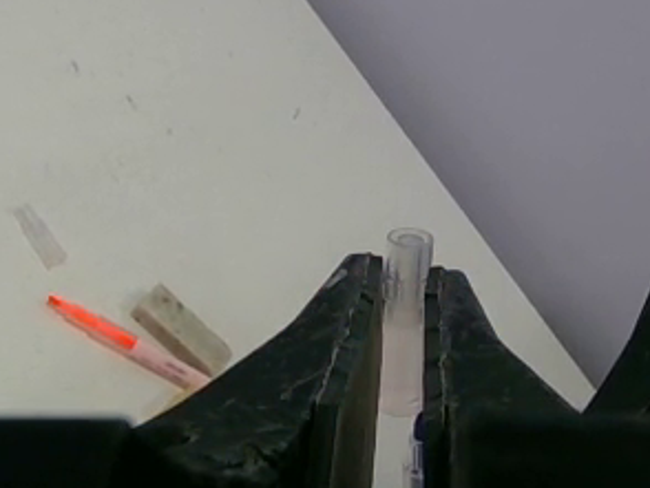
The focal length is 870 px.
i need the depth for the point at column 231, row 279
Reply in plain English. Answer: It's 51.1 cm away.
Determine the distance from the point at column 32, row 224 to the point at column 567, row 213. Reply in plain English. Answer: 45.9 cm
Say the depth of the point at column 21, row 27. Reply in plain English. Answer: The camera is 51.3 cm from the point at column 21, row 27.
whats closer to the camera the point at column 339, row 378 or the point at column 567, row 221
Reply in plain English. Answer: The closer one is the point at column 339, row 378.
Find which of the point at column 32, row 224 and the point at column 567, row 213 lies farther from the camera. Reply in plain English. Answer: The point at column 567, row 213 is the farther one.
Checking: how far is the point at column 527, row 252 from my camera right now? Reply in plain English. Answer: About 76.6 cm from the camera.
How far would I have to move to get from the point at column 339, row 378 to the point at column 567, row 221 in a straight line? Reply in plain English. Answer: approx 68.0 cm
